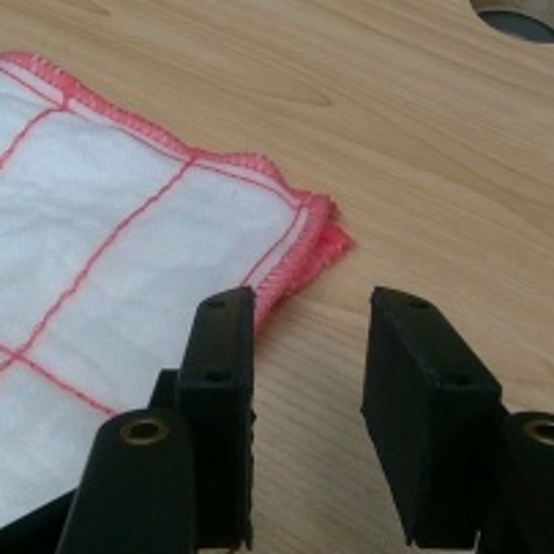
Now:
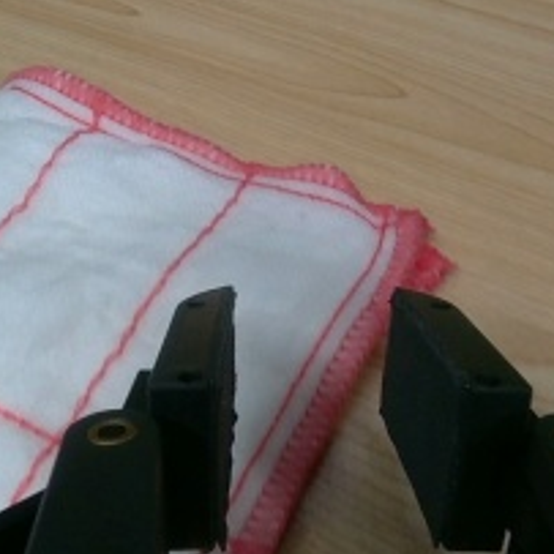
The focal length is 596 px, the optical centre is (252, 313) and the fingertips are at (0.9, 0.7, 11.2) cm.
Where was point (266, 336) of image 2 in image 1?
[195, 284]
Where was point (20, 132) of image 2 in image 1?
out of view
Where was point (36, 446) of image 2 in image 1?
out of view
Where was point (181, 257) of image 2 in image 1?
[130, 218]
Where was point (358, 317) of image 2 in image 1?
[269, 274]
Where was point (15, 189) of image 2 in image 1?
out of view
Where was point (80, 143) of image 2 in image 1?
[50, 119]
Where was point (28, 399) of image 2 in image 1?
out of view
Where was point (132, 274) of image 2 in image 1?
[88, 228]
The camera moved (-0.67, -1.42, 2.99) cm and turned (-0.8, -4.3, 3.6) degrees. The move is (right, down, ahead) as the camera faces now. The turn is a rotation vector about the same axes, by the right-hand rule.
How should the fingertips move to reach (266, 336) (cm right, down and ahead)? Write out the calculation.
Same point in image 1: (195, 284)
Lens distortion: small
Corrected for the turn = (195, 284) rotated by (0.8, 4.3, -3.6) degrees = (238, 278)
Parallax in y = 278 - 336 = -58 px
Pixels from centre = 278 - 313 = -35 px
Depth = (focal length * move down - pixels from centre * move ahead) / parallax = (596 * (-1.42) - (-35) * 2.99) / (-58) = (-846.32 - (-104.65)) / (-58) = -741.67 / (-58) = 12.8 cm
Right of the camera = (x - centre x) * depth / focal length = (266 - 252) * 12.8 / 596 = 0.3 cm
Down from the camera = (y - centre y) * depth / focal length = (336 - 313) * 12.8 / 596 = 0.5 cm
From the fingertips = (right, down, depth) - fingertips = (0.3, 0.5, 12.8) - (0.9, 0.7, 11.2) = (-0.6, -0.2, 1.6) cm
Between the fingers? no
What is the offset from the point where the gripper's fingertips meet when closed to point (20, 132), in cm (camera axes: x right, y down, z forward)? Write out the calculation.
Same point in image 1: out of view, so can't triangulate
Estimated depth: about 15.8 cm
Right of the camera = (x - centre x) * depth / focal length = (20 - 252) * 15.8 / 596 = -6.2 cm
Down from the camera = (y - centre y) * depth / focal length = (132 - 313) * 15.8 / 596 = -4.8 cm
From the fingertips = (right, down, depth) - fingertips = (-6.2, -4.8, 15.8) - (0.9, 0.7, 11.2) = (-7.1, -5.5, 4.6) cm
Between the fingers? no
